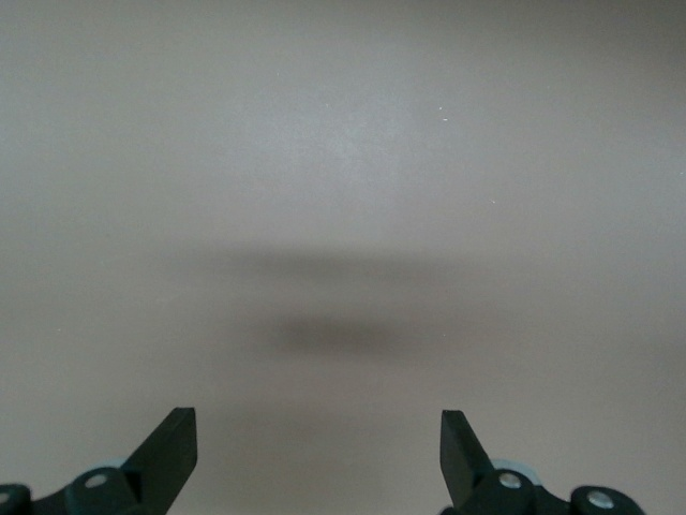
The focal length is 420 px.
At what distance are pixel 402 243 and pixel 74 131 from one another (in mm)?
366

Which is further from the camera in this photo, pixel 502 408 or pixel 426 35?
pixel 502 408

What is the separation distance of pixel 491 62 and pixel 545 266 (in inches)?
8.82

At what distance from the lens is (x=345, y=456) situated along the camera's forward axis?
0.494 meters

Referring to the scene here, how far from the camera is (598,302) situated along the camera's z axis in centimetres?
46.6

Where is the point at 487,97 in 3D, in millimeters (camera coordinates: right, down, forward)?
(147, -173, 431)

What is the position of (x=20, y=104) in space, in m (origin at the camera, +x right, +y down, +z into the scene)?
(-0.337, -0.164, 0.430)

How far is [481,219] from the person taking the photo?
45.0cm

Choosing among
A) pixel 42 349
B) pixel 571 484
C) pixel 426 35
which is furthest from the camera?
pixel 571 484

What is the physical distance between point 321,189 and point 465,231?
163mm

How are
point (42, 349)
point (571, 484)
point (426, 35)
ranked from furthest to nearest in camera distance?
point (571, 484), point (42, 349), point (426, 35)

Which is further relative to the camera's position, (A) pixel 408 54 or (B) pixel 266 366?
(B) pixel 266 366

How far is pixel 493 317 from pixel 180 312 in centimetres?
35.1

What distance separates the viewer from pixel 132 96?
0.428 meters

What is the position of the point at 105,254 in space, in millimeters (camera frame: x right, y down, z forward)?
(-263, -9, 452)

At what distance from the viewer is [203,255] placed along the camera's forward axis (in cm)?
45.3

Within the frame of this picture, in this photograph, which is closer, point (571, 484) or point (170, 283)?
point (170, 283)

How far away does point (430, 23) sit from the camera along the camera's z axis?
0.420 meters

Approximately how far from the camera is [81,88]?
1.399ft

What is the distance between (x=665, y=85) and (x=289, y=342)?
48.5 centimetres

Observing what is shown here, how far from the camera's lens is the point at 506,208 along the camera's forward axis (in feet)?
1.472

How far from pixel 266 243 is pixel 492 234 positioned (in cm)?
24.7

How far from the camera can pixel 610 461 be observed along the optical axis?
0.497 m
